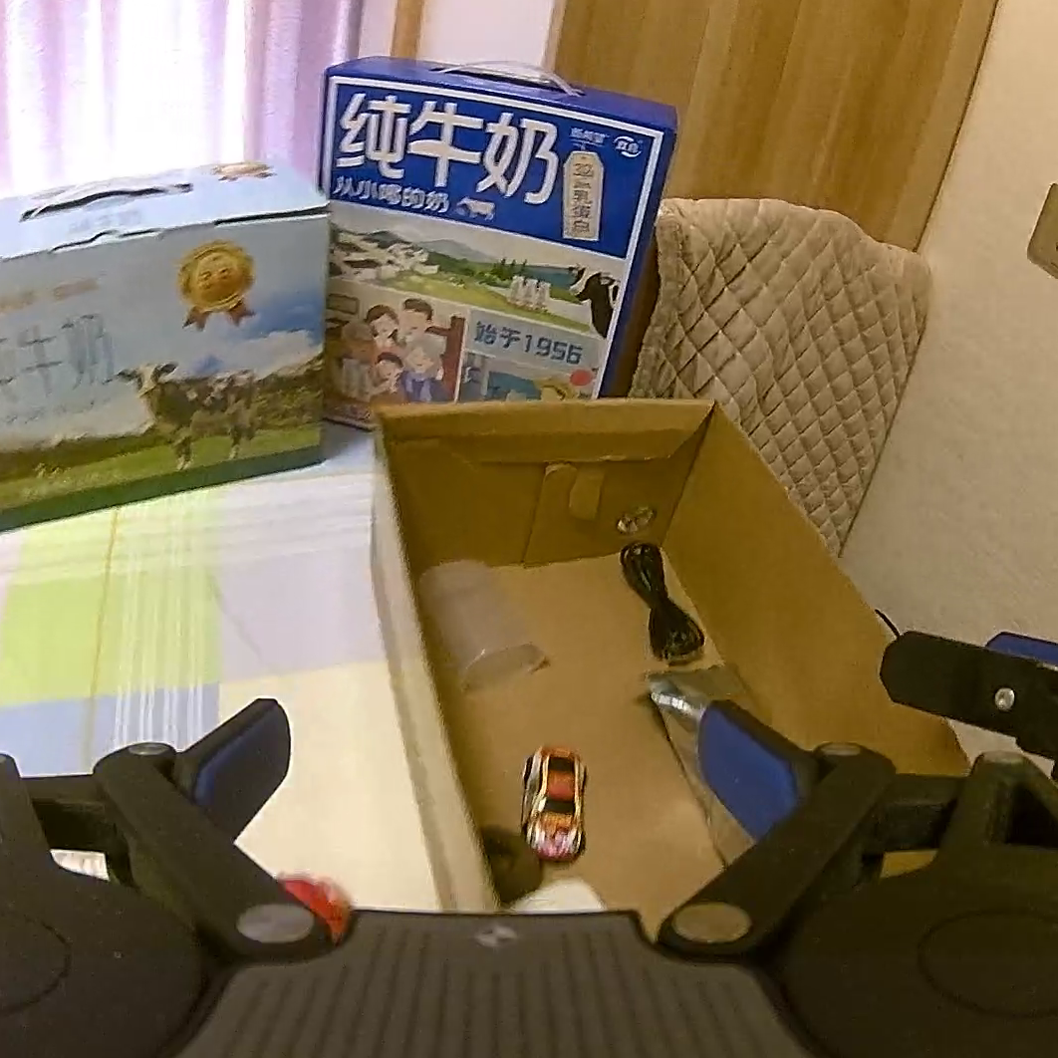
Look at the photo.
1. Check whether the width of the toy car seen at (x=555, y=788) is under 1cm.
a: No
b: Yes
a
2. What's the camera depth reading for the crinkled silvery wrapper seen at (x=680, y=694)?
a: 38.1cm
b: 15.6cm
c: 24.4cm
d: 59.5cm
a
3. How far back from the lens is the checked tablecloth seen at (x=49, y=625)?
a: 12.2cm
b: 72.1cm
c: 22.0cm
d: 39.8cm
d
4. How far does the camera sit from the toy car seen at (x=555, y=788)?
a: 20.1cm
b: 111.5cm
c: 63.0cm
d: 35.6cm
d
